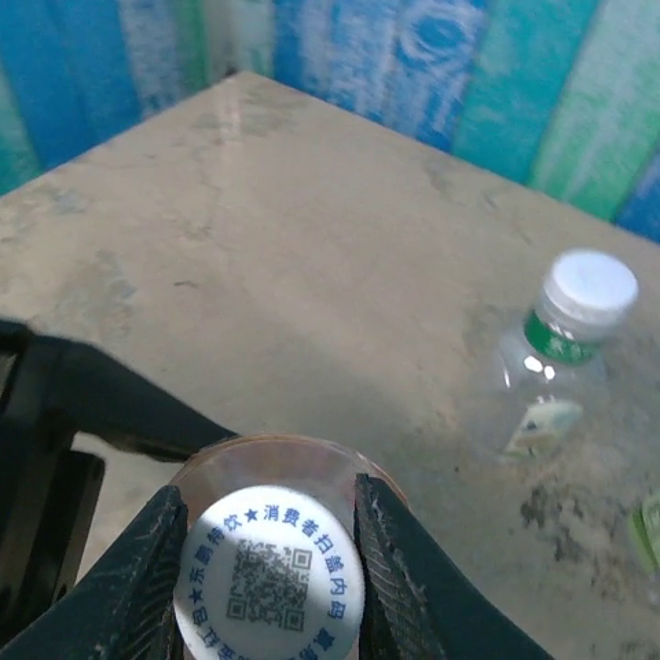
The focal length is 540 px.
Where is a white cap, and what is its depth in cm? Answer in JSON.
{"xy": [271, 580], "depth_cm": 7.4}
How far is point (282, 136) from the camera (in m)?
0.646
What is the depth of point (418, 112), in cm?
63.1
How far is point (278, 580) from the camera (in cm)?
7.3
